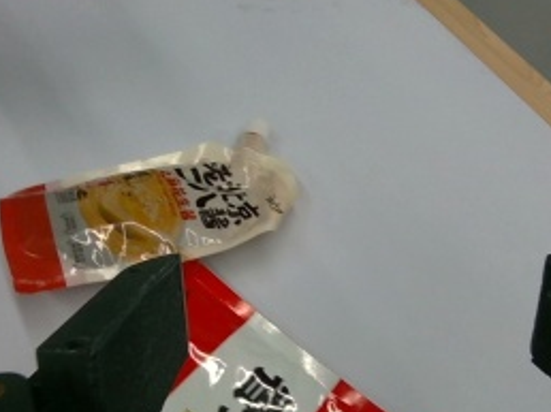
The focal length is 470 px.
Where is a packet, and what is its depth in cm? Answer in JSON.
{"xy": [186, 201], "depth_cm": 26.5}
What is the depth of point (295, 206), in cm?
30.5
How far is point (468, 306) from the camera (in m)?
0.292
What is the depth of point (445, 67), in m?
0.422
